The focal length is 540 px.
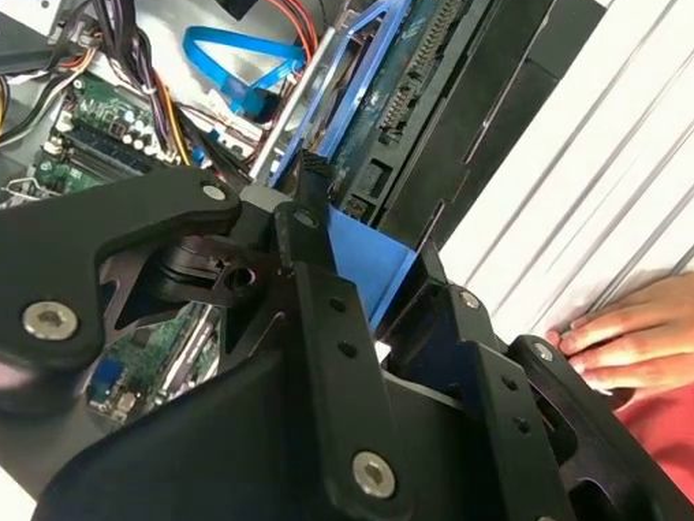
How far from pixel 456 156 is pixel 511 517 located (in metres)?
0.088

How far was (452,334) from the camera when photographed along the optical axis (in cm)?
11.6

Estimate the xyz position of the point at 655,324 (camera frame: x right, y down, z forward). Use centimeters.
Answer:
(25.2, 5.2, 45.5)

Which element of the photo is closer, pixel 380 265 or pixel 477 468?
pixel 477 468

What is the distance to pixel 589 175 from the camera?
1.498ft

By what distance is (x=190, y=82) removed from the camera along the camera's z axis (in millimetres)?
409

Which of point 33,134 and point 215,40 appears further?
point 33,134

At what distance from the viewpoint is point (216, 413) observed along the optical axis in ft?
0.236

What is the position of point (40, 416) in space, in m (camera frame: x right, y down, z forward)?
(-0.038, 0.019, 0.066)

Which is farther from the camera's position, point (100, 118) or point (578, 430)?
point (100, 118)

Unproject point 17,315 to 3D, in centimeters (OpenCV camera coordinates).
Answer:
(-4.1, 0.7, 6.4)

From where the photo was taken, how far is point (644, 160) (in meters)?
0.453

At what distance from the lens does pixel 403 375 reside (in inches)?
5.06

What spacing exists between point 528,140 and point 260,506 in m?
0.429

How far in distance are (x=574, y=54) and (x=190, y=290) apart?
8.57 inches

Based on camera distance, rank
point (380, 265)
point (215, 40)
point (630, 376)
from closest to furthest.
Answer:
point (380, 265) → point (215, 40) → point (630, 376)

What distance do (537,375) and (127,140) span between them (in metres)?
0.365

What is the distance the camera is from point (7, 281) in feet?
0.223

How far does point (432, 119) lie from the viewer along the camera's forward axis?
0.439 ft

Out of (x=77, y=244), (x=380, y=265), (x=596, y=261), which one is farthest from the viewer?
(x=596, y=261)

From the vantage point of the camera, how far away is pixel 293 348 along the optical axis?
0.085 m

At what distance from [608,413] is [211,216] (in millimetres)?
91

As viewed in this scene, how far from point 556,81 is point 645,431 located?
54.2cm
